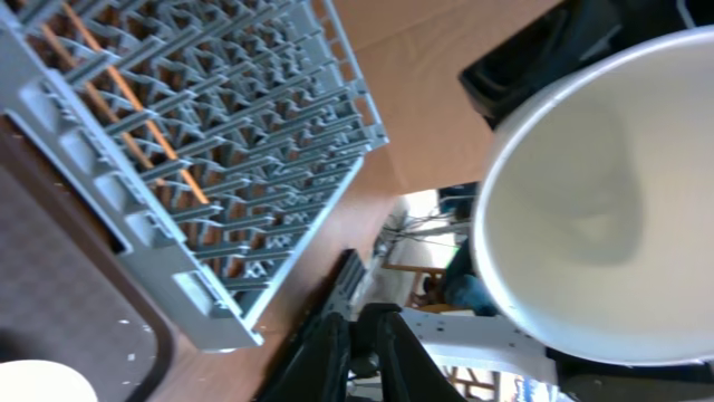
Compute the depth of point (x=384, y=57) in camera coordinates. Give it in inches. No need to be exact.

33

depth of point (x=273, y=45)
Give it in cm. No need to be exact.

60

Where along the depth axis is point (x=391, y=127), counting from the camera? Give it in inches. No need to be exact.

37

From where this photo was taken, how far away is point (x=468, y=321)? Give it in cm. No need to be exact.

45

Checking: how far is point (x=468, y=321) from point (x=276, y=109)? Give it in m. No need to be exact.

0.43

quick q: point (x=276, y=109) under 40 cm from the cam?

no

